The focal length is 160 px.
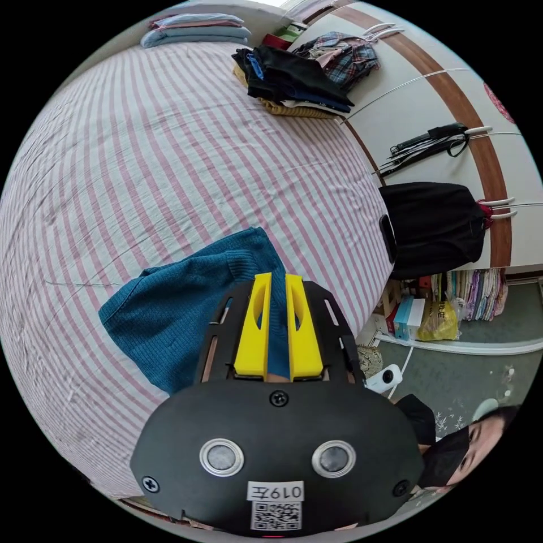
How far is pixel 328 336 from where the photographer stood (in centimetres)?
7.5

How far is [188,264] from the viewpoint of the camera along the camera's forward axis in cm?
20.5

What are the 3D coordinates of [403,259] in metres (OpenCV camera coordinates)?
(1.043, -0.130, 1.033)

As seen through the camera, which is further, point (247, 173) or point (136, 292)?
point (247, 173)

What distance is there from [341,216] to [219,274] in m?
0.372

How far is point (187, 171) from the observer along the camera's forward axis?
23.6cm

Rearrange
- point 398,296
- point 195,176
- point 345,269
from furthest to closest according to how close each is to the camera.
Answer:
point 398,296 → point 345,269 → point 195,176

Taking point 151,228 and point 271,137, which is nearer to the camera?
point 151,228

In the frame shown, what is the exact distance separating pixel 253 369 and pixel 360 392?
0.045m

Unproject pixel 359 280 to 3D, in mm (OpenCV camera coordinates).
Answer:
(259, 15, 446)

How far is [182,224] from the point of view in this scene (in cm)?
23.4

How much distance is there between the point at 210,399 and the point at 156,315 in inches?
7.83

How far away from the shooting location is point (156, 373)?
165 millimetres

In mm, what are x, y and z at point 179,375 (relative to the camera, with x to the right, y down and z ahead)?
(-145, 152, 186)

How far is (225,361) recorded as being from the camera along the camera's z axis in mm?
64

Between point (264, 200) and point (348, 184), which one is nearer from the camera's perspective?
point (264, 200)

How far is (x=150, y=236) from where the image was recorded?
207 millimetres

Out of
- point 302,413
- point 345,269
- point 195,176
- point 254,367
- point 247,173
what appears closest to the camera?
point 302,413

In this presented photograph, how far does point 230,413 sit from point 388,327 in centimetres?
210.5

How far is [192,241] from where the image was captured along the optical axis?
0.795 feet

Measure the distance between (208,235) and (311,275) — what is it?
23.6 centimetres

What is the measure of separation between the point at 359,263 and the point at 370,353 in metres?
0.996

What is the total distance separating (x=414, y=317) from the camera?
4.112ft
